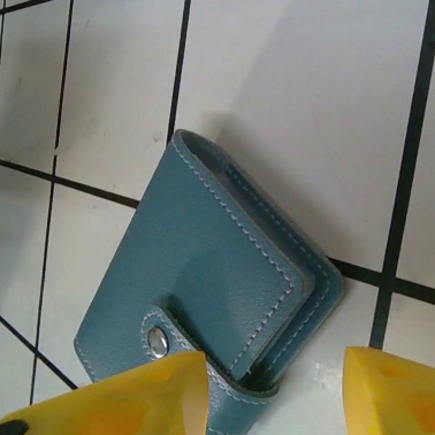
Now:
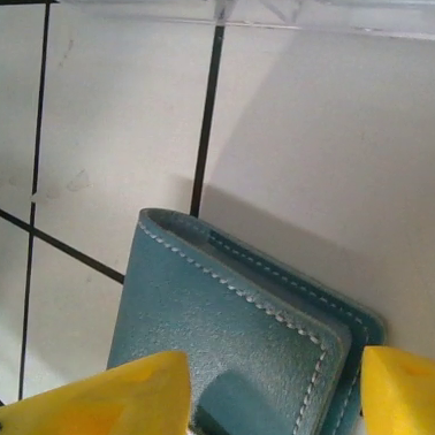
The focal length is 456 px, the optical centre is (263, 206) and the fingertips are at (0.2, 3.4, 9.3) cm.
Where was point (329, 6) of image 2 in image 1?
out of view
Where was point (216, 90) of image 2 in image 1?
[186, 35]
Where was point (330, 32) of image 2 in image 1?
out of view
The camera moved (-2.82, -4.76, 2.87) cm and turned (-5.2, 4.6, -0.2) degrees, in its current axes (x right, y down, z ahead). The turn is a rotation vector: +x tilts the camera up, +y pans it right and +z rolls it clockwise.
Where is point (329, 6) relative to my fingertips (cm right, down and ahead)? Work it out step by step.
Match in image 1: out of view, so can't triangulate
Estimated depth ~ 11.1 cm
Right of the camera = (x - centre x) * depth / focal length = (329 - 263) * 11.1 / 456 = 1.6 cm
Down from the camera = (y - centre y) * depth / focal length = (6 - 206) * 11.1 / 456 = -4.9 cm
From the fingertips = (right, down, depth) - fingertips = (1.6, -4.9, 11.1) - (0.2, 3.4, 9.3) = (1.4, -8.3, 1.8) cm
Is that point where the fingertips would close? no
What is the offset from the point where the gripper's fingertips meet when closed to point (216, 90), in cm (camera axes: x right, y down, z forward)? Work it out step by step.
Match in image 1: (186, 35)
Lens distortion: small
With the camera's turn undone = (186, 35) rotated by (5.2, -4.6, 0.2) degrees = (145, -18)
Shift in y = -18 - 90 = -108 px
Pixels from centre = -18 - 206 = -224 px
Depth = (focal length * move down - pixels from centre * move ahead) / shift = (456 * (-4.76) - (-224) * 2.87) / (-108) = (-2170.56 - (-642.88)) / (-108) = -1527.68 / (-108) = 14.1 cm
Right of the camera = (x - centre x) * depth / focal length = (216 - 263) * 14.1 / 456 = -1.5 cm
Down from the camera = (y - centre y) * depth / focal length = (90 - 206) * 14.1 / 456 = -3.6 cm
From the fingertips = (right, down, depth) - fingertips = (-1.5, -3.6, 14.1) - (0.2, 3.4, 9.3) = (-1.7, -7.0, 4.8) cm
Is that point where the fingertips would close? no
